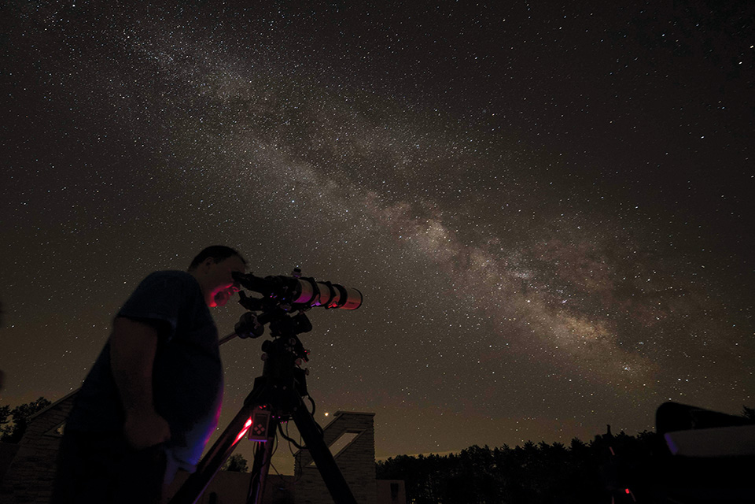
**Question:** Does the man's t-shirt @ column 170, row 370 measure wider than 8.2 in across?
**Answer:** Yes

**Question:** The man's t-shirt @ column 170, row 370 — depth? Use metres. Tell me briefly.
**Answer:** In this image, the depth of the man's t-shirt @ column 170, row 370 is roughly 1.63 m.

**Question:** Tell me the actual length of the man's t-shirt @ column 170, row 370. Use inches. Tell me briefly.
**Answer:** End to end, the man's t-shirt @ column 170, row 370 spans about 28 in.

